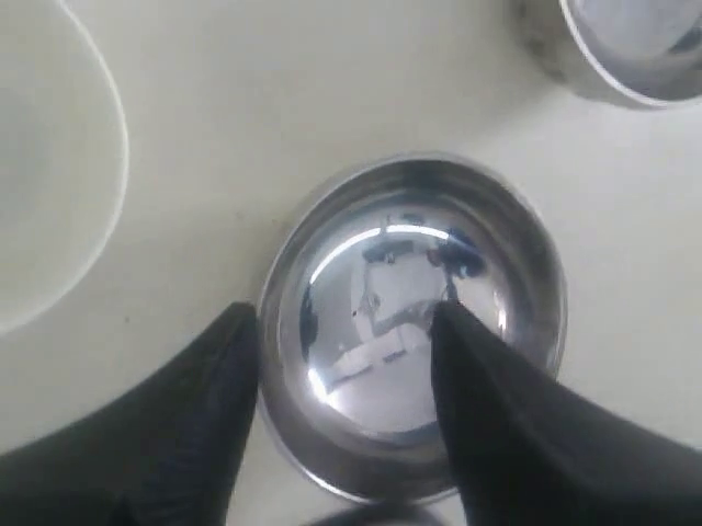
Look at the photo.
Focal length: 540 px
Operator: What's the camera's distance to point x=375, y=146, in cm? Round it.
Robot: 28 cm
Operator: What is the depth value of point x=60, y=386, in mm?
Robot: 235 mm
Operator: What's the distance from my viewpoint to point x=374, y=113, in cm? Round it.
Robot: 28 cm
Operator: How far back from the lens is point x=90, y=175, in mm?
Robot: 234 mm
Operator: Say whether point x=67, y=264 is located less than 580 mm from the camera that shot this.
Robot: yep
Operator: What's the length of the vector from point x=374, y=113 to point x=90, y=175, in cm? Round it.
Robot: 14 cm
